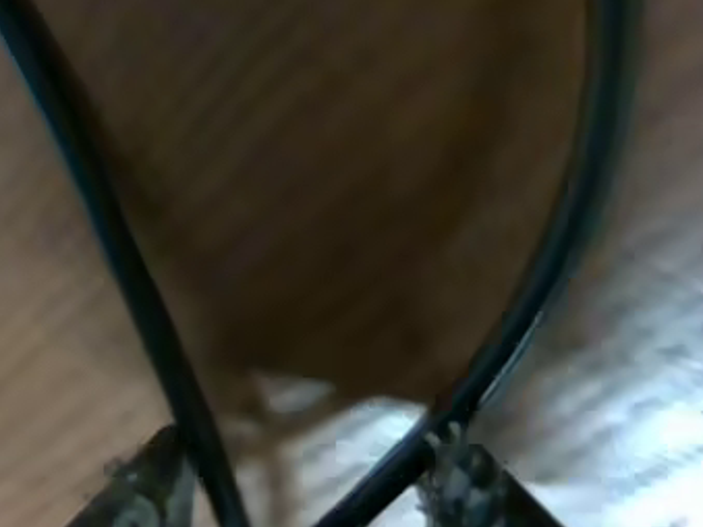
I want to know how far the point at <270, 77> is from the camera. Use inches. about 3.1 in
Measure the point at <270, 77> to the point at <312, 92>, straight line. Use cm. about 0.5 cm
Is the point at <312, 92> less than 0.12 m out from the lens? yes
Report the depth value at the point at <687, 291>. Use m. about 0.083 m
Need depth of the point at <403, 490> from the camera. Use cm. about 9.4 cm
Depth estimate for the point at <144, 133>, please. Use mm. about 85 mm
